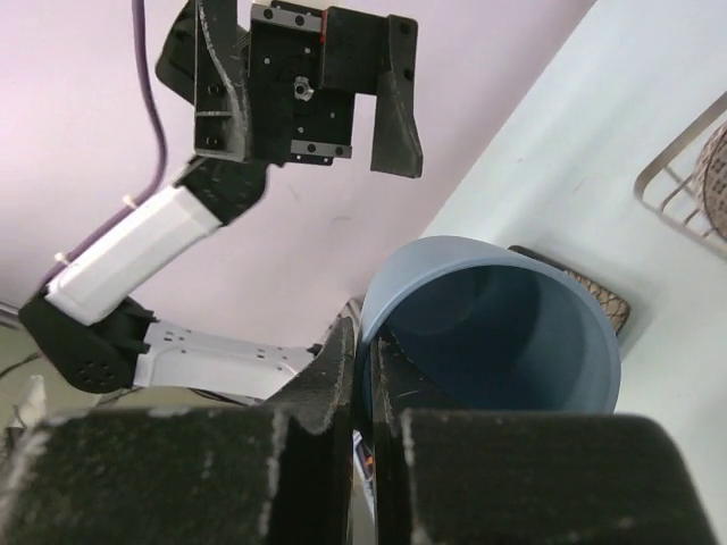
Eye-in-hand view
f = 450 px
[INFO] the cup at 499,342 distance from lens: 18.3 centimetres
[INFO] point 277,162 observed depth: 29.9 centimetres
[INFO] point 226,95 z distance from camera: 26.5 centimetres
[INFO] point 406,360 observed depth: 10.5 centimetres
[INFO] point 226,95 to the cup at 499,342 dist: 21.1 centimetres
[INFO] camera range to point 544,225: 57.3 centimetres
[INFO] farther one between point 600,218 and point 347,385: Point 600,218
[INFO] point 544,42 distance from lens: 79.0 centimetres
